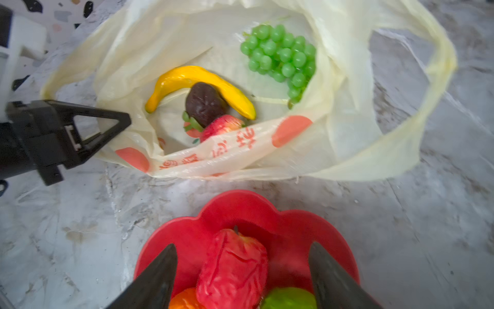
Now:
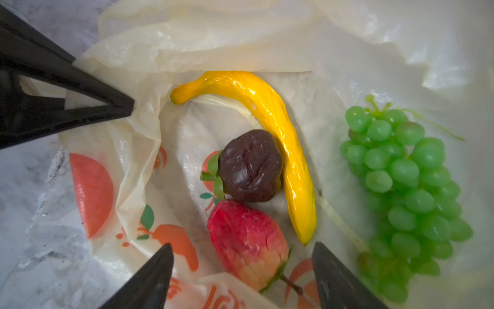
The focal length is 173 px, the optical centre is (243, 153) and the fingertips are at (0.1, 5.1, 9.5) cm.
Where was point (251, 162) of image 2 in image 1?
[198, 96]
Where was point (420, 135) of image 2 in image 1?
[267, 28]
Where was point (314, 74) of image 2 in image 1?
[215, 47]
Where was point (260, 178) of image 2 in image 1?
[206, 99]
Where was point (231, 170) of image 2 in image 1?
[194, 108]
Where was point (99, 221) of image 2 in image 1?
[146, 166]
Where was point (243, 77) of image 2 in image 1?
[174, 72]
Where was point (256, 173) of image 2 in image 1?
[204, 99]
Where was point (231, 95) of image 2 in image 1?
[176, 86]
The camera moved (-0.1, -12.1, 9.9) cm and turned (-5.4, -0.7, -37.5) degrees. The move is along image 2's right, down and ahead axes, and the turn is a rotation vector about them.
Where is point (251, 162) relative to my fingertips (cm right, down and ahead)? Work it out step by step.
Same point in image 1: (198, 96)
Lens distortion: small, but non-square pixels can throw off triangulation
Estimated depth ≈ 13.2 cm
Right of the camera = (x - centre x) · depth / focal length = (251 - 243) · 13.2 / 173 = 0.6 cm
Down from the camera = (y - centre y) · depth / focal length = (162 - 153) · 13.2 / 173 = 0.7 cm
Offset = (right, down, depth) - fingertips = (0.6, 0.7, 13.2) - (0.1, 5.1, 9.5) = (0.5, -4.4, 3.7) cm
Is that point where the fingertips would close? no
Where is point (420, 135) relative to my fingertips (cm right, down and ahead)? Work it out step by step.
Same point in image 1: (267, 28)
Lens distortion: small, but non-square pixels can throw off triangulation
Estimated depth ≈ 13.6 cm
Right of the camera = (x - centre x) · depth / focal length = (420 - 243) · 13.6 / 173 = 13.9 cm
Down from the camera = (y - centre y) · depth / focal length = (135 - 153) · 13.6 / 173 = -1.4 cm
Offset = (right, down, depth) - fingertips = (13.9, -1.4, 13.6) - (0.1, 5.1, 9.5) = (13.8, -6.5, 4.1) cm
Is that point where the fingertips would close? no
